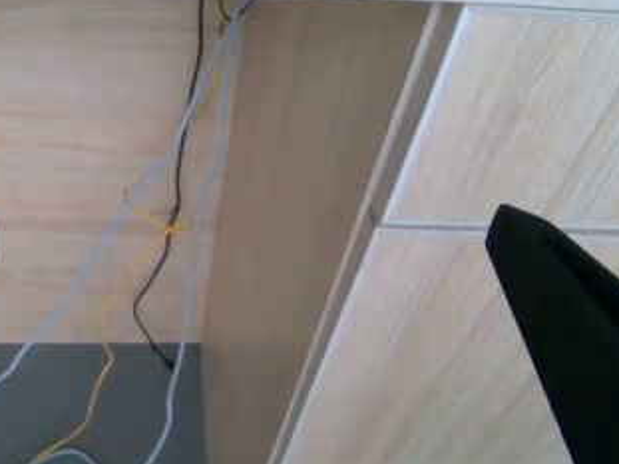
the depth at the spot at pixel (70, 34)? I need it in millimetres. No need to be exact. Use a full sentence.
The photo places the spot at pixel (70, 34) at a depth of 774 mm.
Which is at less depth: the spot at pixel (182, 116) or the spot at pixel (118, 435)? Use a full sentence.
When the spot at pixel (182, 116) and the spot at pixel (118, 435) are compared by distance to the camera, the closer is the spot at pixel (182, 116).
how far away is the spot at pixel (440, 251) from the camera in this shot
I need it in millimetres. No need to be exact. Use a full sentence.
The distance between the lens and the spot at pixel (440, 251) is 394 mm.
